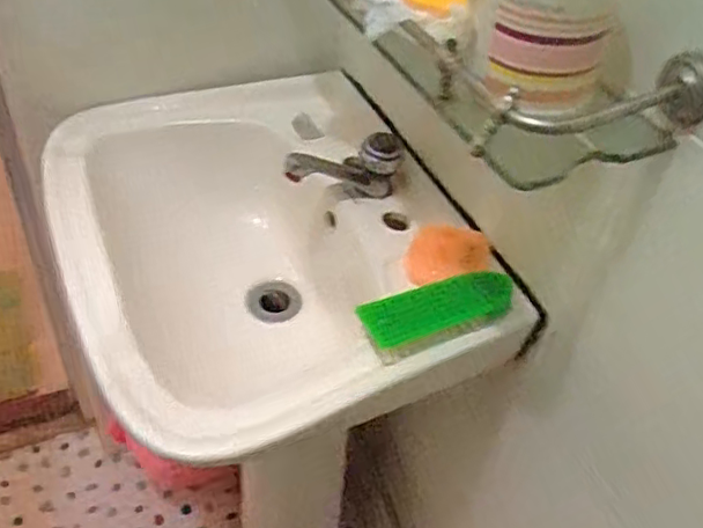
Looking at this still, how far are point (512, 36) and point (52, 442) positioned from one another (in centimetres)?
124.2

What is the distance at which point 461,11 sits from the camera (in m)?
0.476

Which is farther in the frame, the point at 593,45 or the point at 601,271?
the point at 601,271

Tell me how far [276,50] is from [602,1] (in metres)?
0.730

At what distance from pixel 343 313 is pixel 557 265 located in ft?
0.937

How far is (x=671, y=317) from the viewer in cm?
100.9

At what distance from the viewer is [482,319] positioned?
576 millimetres

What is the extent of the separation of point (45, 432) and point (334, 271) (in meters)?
0.860

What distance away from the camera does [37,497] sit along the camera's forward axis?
123.5 cm

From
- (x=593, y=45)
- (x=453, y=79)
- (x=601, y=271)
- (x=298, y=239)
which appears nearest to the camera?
(x=593, y=45)

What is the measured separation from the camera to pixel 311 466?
1125mm

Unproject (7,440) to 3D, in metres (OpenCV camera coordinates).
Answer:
(-0.656, 0.336, 1.295)

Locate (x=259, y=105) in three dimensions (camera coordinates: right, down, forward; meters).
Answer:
(-0.114, -0.195, 0.835)

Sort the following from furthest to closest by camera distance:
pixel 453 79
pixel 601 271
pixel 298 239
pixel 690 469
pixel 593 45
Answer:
pixel 690 469 > pixel 298 239 > pixel 601 271 > pixel 453 79 > pixel 593 45

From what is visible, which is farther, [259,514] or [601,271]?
[259,514]

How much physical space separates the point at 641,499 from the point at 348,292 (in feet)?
2.213

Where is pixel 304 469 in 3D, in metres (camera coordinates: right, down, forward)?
(-0.078, 0.340, 1.124)

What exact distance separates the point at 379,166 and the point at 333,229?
8.7cm

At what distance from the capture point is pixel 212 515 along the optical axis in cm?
122.4

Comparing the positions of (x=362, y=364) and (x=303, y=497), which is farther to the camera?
(x=303, y=497)

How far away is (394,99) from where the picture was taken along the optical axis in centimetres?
83.0

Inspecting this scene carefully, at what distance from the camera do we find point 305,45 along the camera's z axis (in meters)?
1.020

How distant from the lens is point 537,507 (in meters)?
1.146
